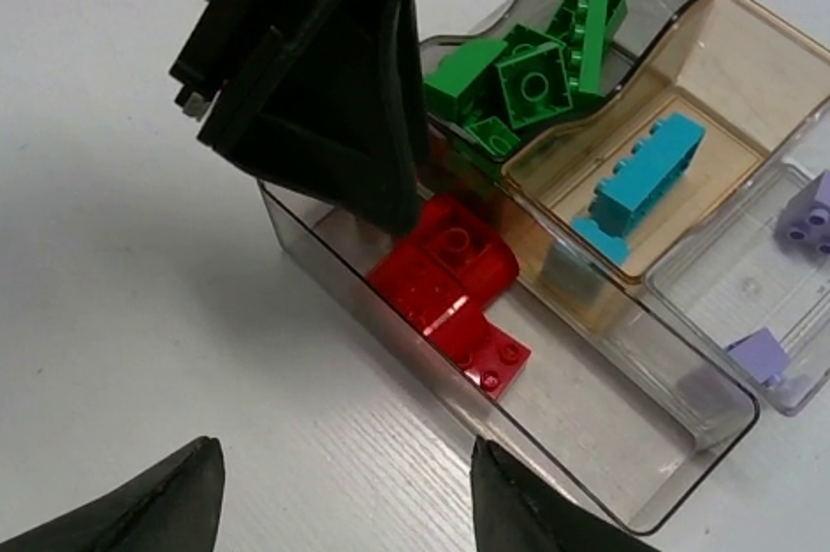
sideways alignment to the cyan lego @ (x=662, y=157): Right by 15cm.
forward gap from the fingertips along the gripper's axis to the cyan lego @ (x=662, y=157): 22cm.
